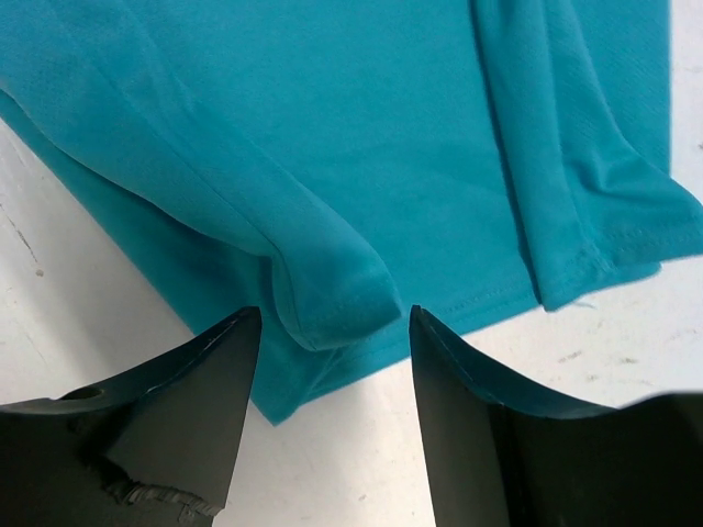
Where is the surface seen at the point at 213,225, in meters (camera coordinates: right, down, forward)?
(-0.048, -0.015, 0.148)

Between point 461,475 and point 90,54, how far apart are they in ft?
0.516

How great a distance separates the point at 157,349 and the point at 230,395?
83 millimetres

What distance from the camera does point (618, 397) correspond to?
0.262 metres

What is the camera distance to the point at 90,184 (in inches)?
6.02

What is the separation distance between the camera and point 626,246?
0.208 m

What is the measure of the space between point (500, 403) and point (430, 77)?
0.144m

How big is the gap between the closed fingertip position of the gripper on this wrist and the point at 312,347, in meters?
0.027

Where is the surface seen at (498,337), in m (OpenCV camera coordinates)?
(0.076, 0.035, 0.224)

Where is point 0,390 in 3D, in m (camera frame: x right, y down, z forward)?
(-0.139, 0.048, 0.169)

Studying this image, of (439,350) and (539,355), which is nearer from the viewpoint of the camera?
(439,350)

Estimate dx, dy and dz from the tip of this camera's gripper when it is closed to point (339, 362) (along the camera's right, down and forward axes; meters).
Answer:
(0.001, 0.027, 0.051)

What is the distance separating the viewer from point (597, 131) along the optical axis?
0.600ft

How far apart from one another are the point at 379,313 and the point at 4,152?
0.469ft

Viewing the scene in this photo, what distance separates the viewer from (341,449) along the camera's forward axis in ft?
0.720

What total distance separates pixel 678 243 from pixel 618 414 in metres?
0.206

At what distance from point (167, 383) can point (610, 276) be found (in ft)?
0.697

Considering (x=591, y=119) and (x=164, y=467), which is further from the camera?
(x=591, y=119)

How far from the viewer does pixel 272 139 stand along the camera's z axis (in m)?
0.166

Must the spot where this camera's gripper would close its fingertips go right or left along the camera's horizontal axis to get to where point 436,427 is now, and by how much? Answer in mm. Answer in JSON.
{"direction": "right", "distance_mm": 27}

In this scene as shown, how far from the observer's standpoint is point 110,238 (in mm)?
162

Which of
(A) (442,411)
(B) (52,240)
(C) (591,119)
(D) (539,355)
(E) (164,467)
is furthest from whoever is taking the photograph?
(D) (539,355)

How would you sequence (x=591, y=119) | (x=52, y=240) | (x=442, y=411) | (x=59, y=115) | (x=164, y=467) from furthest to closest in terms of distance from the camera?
(x=591, y=119), (x=52, y=240), (x=59, y=115), (x=442, y=411), (x=164, y=467)

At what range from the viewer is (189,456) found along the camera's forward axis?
3.39 inches

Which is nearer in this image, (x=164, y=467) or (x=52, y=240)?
(x=164, y=467)

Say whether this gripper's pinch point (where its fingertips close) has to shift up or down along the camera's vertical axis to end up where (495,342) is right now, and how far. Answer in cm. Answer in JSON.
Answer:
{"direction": "down", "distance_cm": 2.1}

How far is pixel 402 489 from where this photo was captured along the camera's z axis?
0.239 m
